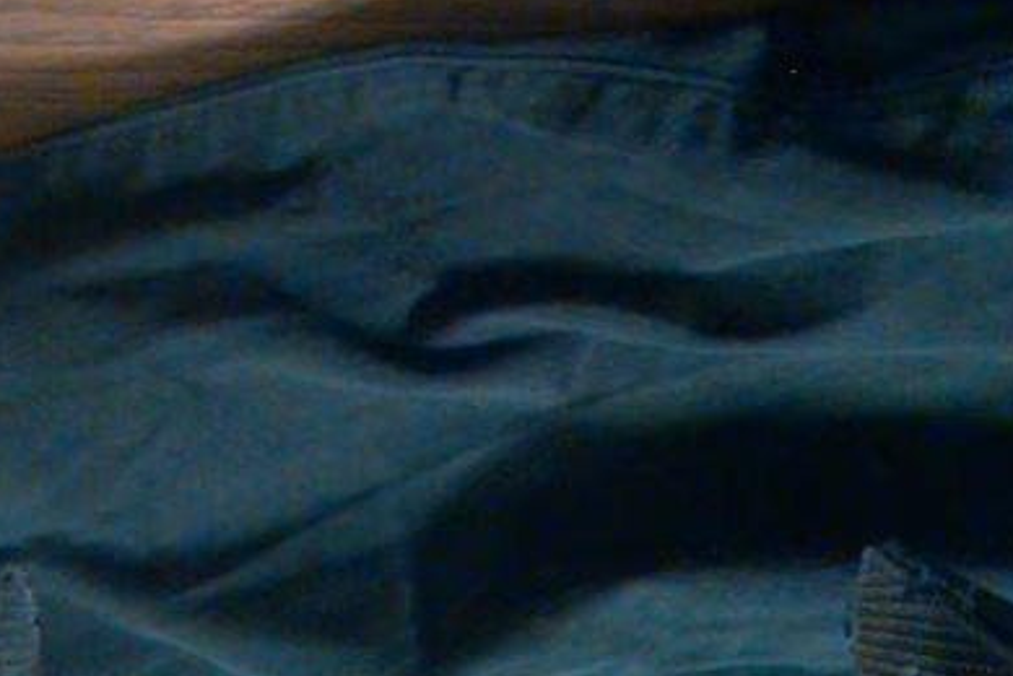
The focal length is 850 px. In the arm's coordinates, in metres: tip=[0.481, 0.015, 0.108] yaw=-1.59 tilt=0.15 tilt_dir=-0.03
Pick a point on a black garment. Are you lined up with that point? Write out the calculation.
Black garment: pixel (442, 360)
Spot straight below the gripper: (447, 300)
Offset right in the picture: about -0.001 m
Offset up in the picture: about -0.014 m
Picture right, in the arm's axes = (cos(yaw), sin(yaw)) = (cos(-1.59), sin(-1.59)) = (-0.019, -1.000)
Picture up, in the arm's axes = (-sin(yaw), cos(yaw)) = (1.000, -0.019)
Move = offset right * picture right + offset up * picture up = -0.001 * (-0.019, -1.000) + (-0.014) * (1.000, -0.019) = (-0.014, 0.001) m
Goal = tip + move = (0.481, 0.015) + (-0.014, 0.001) = (0.467, 0.016) m
Length of the move = sqrt((-0.014)^2 + 0.001^2) = 0.014 m
Lined up (within 0.02 m)? 0.014 < 0.02, so yes
